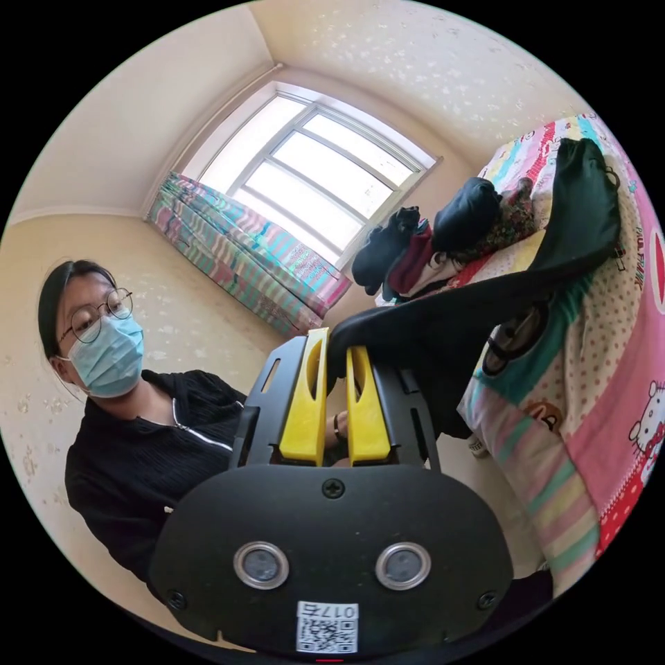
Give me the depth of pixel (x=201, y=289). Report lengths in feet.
About 4 feet.

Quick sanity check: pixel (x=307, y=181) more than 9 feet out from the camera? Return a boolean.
False

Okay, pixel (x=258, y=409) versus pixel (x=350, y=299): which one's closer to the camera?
Pixel (x=258, y=409).

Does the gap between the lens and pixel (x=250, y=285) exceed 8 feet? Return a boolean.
False

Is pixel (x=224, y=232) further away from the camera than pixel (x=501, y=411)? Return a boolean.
True

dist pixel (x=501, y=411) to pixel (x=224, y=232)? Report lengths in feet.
About 6 feet.

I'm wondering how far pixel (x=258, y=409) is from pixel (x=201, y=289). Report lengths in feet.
About 5 feet.

